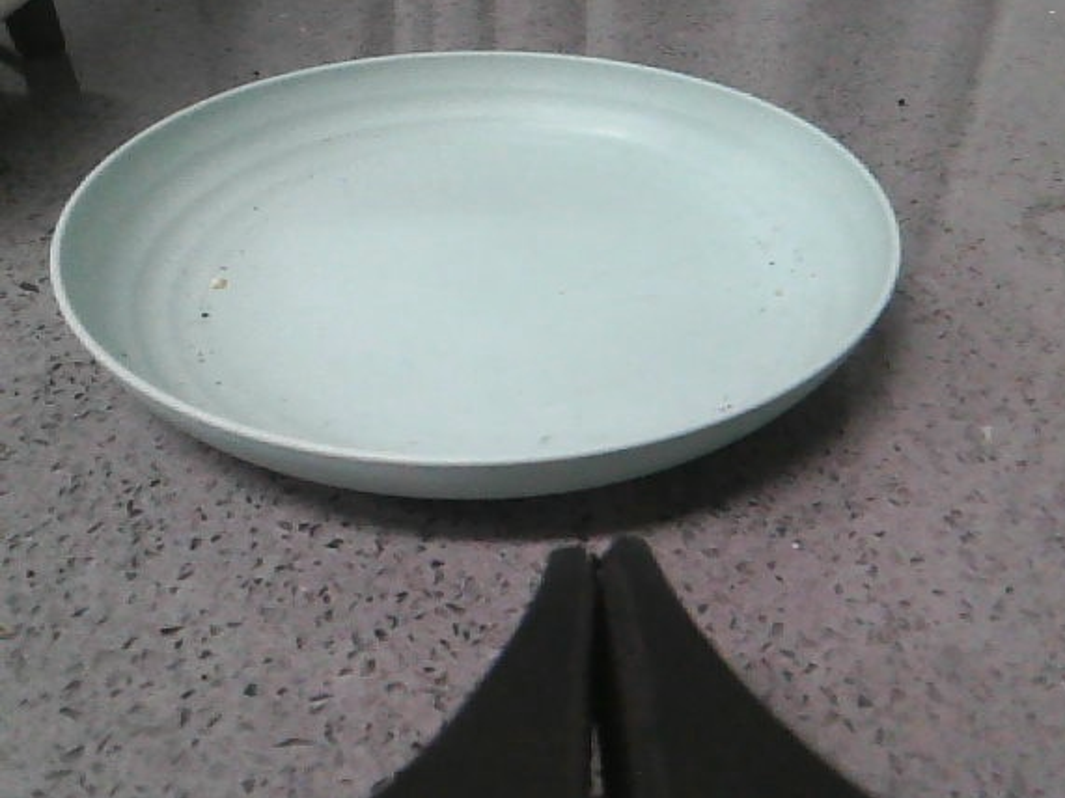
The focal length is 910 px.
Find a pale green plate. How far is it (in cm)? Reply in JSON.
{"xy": [476, 263], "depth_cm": 25.2}
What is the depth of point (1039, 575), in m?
0.18
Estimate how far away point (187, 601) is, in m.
0.17
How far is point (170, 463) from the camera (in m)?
0.19
